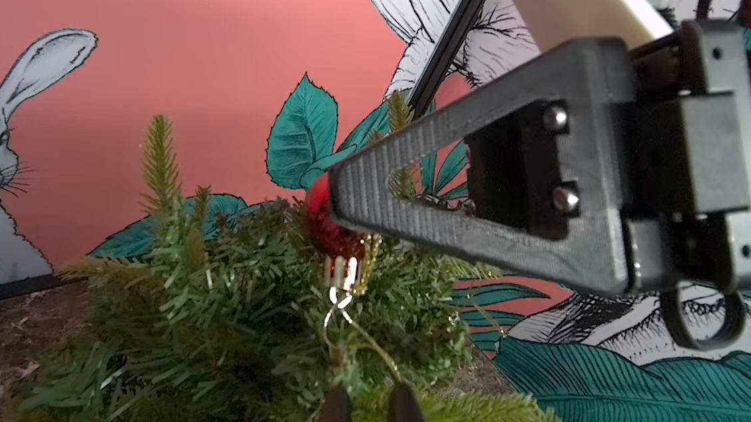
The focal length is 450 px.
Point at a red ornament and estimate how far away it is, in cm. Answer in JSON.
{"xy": [335, 241], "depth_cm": 13.1}
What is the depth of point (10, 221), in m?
0.49
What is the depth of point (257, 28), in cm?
58.5
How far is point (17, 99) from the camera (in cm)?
43.4
